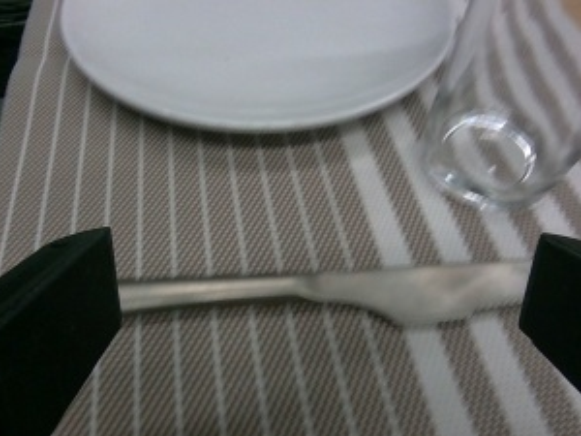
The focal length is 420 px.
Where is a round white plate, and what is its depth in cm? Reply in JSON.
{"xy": [231, 64], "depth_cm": 21.2}
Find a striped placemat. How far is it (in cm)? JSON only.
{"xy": [297, 382], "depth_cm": 13.3}
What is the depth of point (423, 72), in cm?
18.9
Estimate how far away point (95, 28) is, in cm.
21.0
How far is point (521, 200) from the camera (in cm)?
16.1
